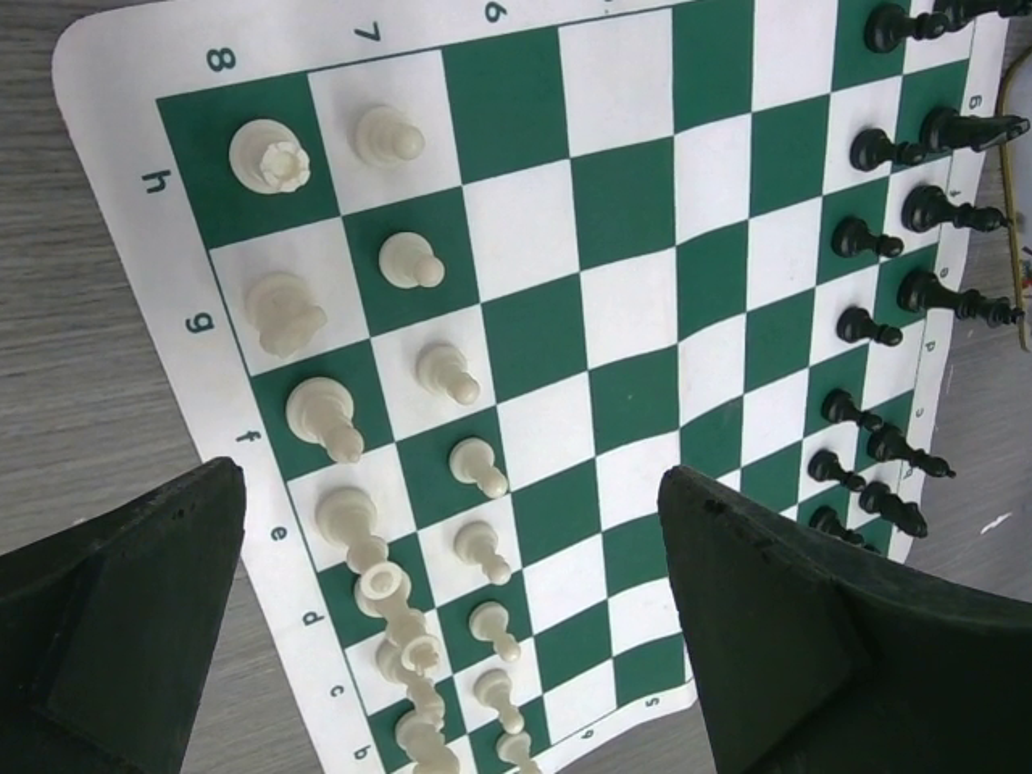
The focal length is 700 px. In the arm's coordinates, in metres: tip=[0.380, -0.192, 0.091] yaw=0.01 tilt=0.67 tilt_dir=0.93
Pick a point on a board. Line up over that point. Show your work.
Board: at (629, 189)
Where the gripper would land: (350, 375)
Offset right in the picture ~ 0.096 m
Offset up in the picture ~ 0.051 m
Picture right, in the arm's axes = (cos(yaw), sin(yaw)) = (cos(0.01), sin(0.01)) = (1.000, 0.010)
Picture up, in the arm's axes = (-sin(yaw), cos(yaw)) = (-0.010, 1.000)
Move = offset right * picture right + offset up * picture up = 0.096 * (1.000, 0.010) + 0.051 * (-0.010, 1.000) = (0.095, 0.052) m
Target = tip + move = (0.380, -0.192) + (0.095, 0.052) = (0.475, -0.140) m
Length of the move = sqrt(0.095**2 + 0.052**2) = 0.108 m
Lined up before moving (within 0.02 m)? 0.108 >= 0.02, so no
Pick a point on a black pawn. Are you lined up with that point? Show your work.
Black pawn: at (857, 326)
Where the gripper would land: (350, 375)
Offset right in the picture ~ 0.220 m
Offset up in the picture ~ -0.008 m, after correcting for the viewing angle (in raw pixels, the point is above the landing spot)
Picture right, in the arm's axes = (cos(yaw), sin(yaw)) = (cos(0.01), sin(0.01)) = (1.000, 0.010)
Picture up, in the arm's axes = (-sin(yaw), cos(yaw)) = (-0.010, 1.000)
Move = offset right * picture right + offset up * picture up = 0.220 * (1.000, 0.010) + (-0.008) * (-0.010, 1.000) = (0.220, -0.006) m
Target = tip + move = (0.380, -0.192) + (0.220, -0.006) = (0.600, -0.198) m
Length of the move = sqrt(0.220**2 + (-0.006)**2) = 0.220 m
Lined up (within 0.02 m)? 0.220 >= 0.02, so no
